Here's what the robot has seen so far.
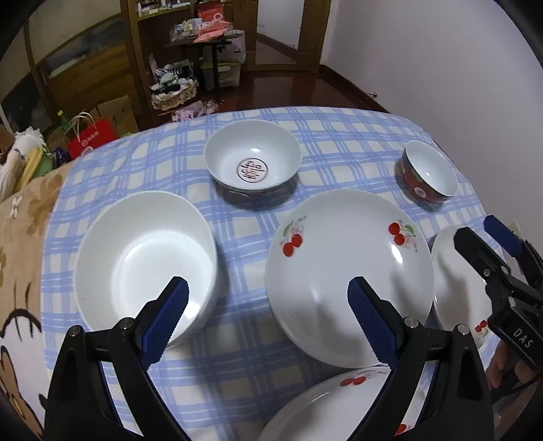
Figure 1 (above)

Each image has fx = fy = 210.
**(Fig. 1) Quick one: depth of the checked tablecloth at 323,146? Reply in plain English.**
30.6 centimetres, roughly.

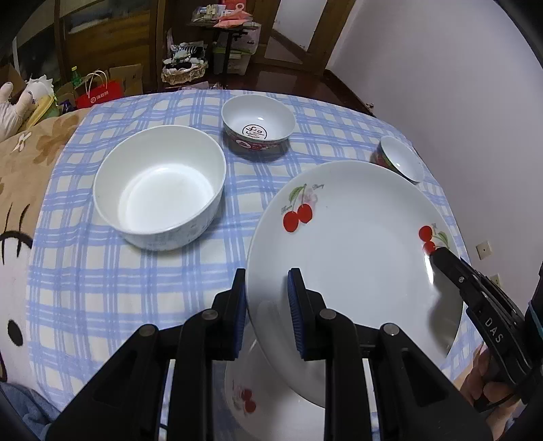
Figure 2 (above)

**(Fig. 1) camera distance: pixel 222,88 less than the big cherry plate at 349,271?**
no

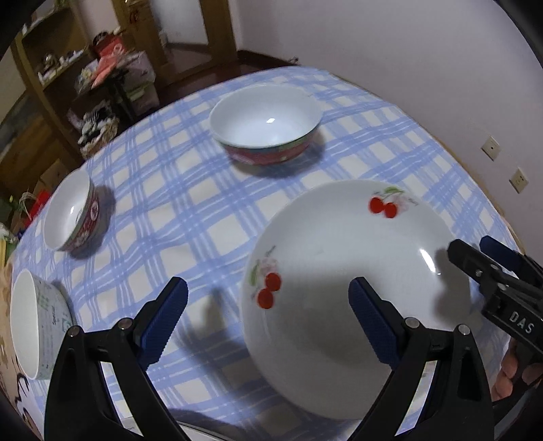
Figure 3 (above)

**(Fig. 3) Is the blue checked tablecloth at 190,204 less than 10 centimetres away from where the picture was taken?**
no

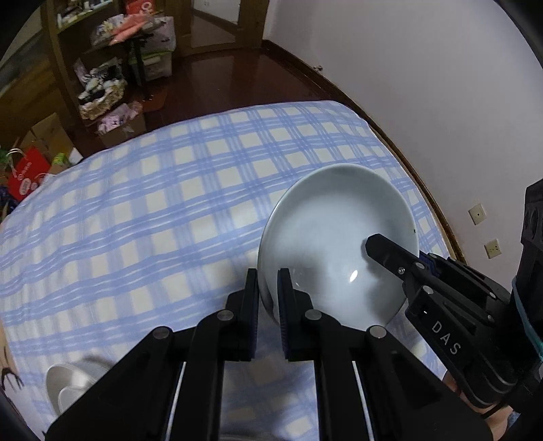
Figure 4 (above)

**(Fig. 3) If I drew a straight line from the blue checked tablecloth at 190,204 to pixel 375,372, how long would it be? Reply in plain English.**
Estimated: 22.4 centimetres.

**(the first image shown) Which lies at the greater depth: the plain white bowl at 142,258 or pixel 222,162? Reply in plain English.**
Pixel 222,162 is the more distant one.

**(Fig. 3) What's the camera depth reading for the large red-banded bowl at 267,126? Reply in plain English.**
21.7 centimetres.

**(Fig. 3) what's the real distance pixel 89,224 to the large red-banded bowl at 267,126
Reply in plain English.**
The distance is about 23.7 centimetres.

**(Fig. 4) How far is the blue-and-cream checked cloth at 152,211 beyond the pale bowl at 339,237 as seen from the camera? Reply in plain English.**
It's 7.8 centimetres deeper.

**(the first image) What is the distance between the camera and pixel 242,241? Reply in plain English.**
I'd estimate 21.9 centimetres.

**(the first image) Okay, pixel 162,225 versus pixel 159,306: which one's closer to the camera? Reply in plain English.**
That's pixel 159,306.

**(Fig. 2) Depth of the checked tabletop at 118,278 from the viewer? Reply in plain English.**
Its depth is about 18.0 centimetres.

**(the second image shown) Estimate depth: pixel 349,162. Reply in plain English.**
15.9 centimetres or so.

